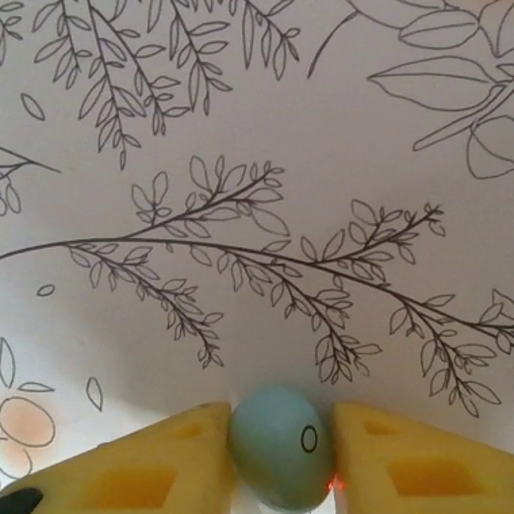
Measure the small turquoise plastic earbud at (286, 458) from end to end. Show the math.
Physical span ≈ 2.0 cm
Edge pixels: (254, 394), (311, 508)
Span in pixels = √((311 − 254)² + (508 − 394)²) = 127 px
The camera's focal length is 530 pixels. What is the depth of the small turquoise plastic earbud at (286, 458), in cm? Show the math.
Depth = focal length × physical span ÷ span in pixels = 530 × 2.0 ÷ 127 = 8.3 cm
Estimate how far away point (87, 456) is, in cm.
7.2
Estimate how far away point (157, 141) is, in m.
0.090
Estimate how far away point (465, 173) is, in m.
0.081
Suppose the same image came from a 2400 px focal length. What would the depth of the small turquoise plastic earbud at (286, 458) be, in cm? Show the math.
Depth = focal length × physical span ÷ span in pixels = 2400 × 2.0 ÷ 127 = 37.8 cm
